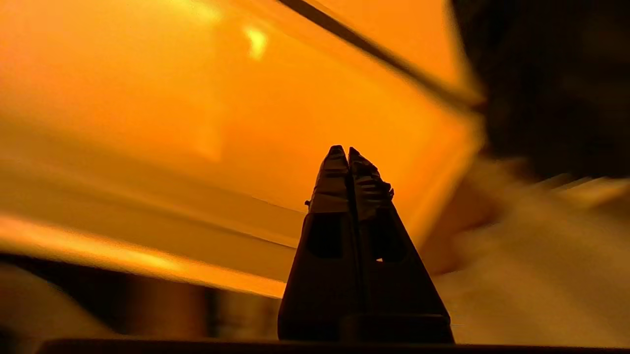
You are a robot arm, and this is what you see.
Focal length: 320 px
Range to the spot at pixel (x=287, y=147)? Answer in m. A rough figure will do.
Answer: Around 0.35 m
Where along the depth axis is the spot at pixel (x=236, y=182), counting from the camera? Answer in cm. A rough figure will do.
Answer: Around 35 cm
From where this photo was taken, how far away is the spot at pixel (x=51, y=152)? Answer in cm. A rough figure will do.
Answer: Around 29 cm
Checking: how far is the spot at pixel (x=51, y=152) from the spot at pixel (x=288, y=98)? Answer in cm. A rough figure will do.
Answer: Around 22 cm
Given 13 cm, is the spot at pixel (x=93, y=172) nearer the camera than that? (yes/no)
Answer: No
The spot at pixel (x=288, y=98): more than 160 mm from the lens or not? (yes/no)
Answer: Yes
